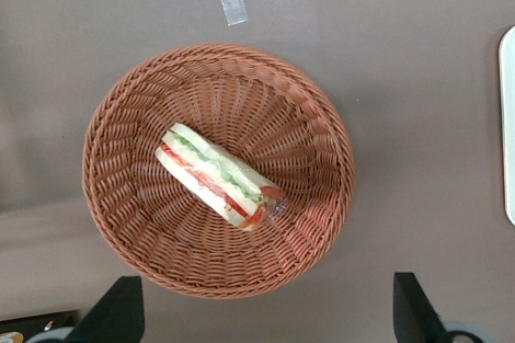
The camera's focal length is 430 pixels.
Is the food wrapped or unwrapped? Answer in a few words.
Wrapped in clear plastic

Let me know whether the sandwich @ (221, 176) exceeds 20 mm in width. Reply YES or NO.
YES

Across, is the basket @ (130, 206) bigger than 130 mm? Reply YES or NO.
YES

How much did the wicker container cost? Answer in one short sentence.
The photo can't show what it cost.

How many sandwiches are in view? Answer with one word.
One

